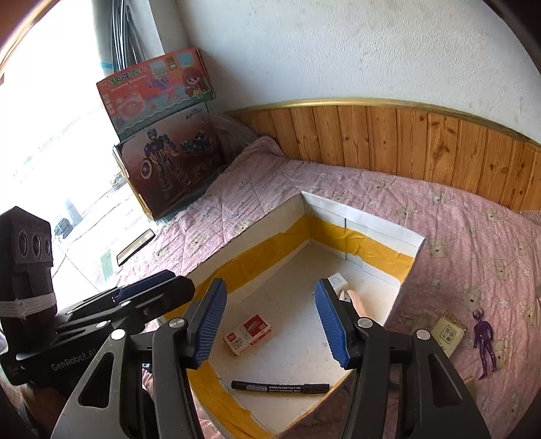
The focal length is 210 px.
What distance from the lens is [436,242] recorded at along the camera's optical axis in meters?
0.323

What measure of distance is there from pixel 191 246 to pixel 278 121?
21.08 inches

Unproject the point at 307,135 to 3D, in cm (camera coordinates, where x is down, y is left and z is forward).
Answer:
(-32.5, -13.0, 66.7)

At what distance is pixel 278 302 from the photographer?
1.100ft

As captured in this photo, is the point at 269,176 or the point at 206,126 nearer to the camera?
the point at 269,176

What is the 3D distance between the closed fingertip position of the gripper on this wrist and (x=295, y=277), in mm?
247

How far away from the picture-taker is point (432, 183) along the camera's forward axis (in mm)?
443

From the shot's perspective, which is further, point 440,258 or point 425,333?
point 440,258

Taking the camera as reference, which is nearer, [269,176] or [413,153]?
[413,153]

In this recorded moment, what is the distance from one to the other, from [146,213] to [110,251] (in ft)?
0.721

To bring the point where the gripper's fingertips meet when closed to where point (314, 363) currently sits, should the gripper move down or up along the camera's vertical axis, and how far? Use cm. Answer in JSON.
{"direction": "down", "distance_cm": 15.0}

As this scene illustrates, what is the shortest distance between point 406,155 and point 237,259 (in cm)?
53.6

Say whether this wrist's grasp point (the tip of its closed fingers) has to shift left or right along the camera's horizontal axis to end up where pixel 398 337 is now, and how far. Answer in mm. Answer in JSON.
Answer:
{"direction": "right", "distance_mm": 53}

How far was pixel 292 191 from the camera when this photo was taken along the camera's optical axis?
594mm

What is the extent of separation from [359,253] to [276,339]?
0.192m

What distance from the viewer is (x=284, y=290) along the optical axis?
1.147 feet

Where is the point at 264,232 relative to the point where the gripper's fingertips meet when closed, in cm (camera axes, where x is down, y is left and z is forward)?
(-3.0, 1.1, 20.2)

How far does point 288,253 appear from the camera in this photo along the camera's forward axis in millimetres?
393

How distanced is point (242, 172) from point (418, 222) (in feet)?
1.973

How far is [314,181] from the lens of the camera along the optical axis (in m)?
0.610

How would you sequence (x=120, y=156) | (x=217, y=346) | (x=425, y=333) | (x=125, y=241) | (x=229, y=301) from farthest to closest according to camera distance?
(x=125, y=241), (x=120, y=156), (x=229, y=301), (x=217, y=346), (x=425, y=333)

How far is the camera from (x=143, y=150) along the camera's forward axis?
0.603m

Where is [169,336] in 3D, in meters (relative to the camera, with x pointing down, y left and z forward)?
(0.041, 0.039, 0.066)

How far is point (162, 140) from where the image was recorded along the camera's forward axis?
65.7 cm

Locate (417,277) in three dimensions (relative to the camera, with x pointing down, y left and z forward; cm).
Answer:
(8.3, -25.5, 28.9)

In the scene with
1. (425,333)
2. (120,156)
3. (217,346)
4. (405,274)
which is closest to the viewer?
(425,333)

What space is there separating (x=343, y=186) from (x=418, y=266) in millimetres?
317
